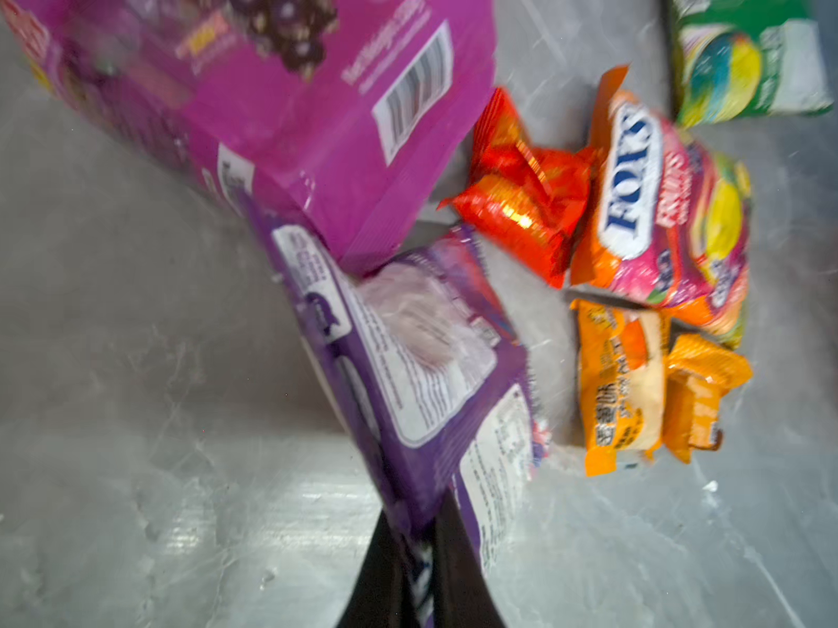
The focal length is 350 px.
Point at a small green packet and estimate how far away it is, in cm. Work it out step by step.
Location: (748, 59)
Edge pixels: (673, 63), (820, 52)
Apparent size = sqrt((820 - 673)**2 + (63 - 52)**2) = 147 px
Actual size ~ 11.5 cm
Depth = focal length * actual size / apparent size = 350 * 11.5 / 147 = 27.4 cm
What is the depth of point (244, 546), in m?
0.164
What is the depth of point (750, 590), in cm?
25.9
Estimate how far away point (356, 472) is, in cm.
18.2
